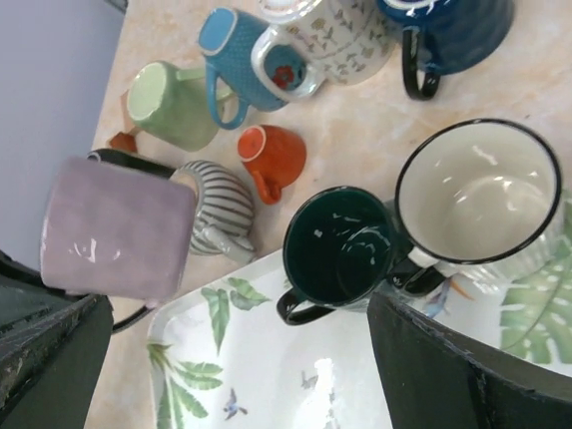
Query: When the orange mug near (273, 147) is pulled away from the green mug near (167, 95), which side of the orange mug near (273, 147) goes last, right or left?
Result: left
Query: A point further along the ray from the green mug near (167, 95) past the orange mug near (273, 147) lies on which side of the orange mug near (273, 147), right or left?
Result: right
